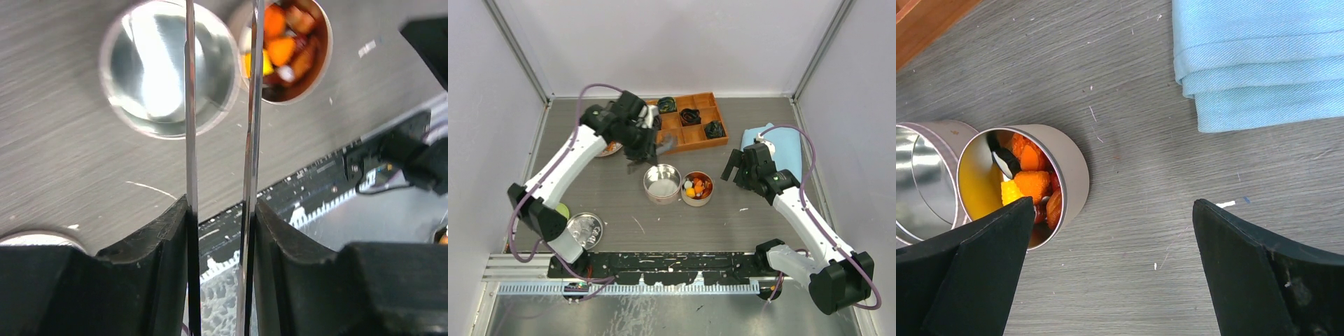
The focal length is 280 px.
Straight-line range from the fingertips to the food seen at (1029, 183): 13.7 cm.
